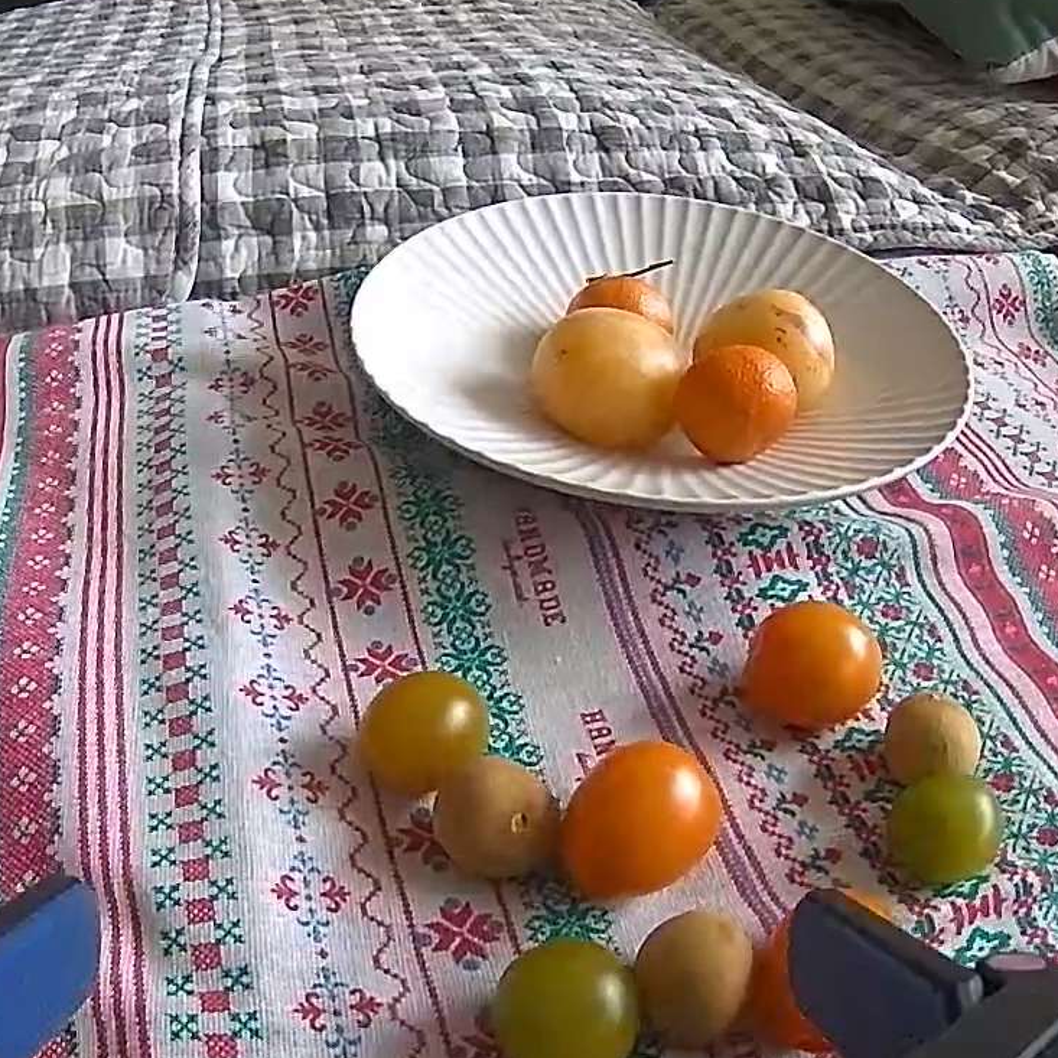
the yellow-green tomato located at 567,995 ↔ the orange tomato located at 640,826 distance	4 cm
camera depth of the white ribbed bowl	38 cm
object width the orange tomato located at 640,826	4 cm
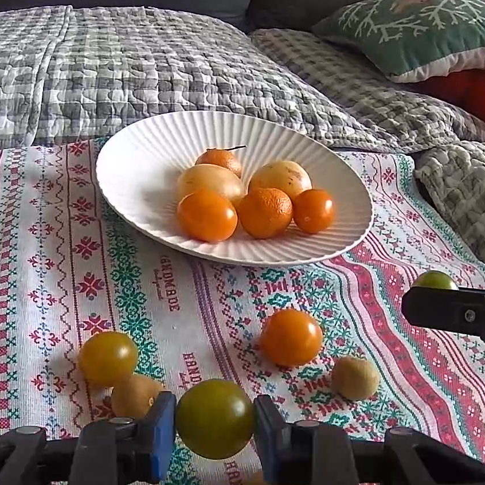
the white ribbed plate located at 141,161 ↔ the green tomato located at 215,415 distance	25 cm
camera depth of the green cushion located at 415,35	47 cm
object width the green tomato located at 215,415	3 cm
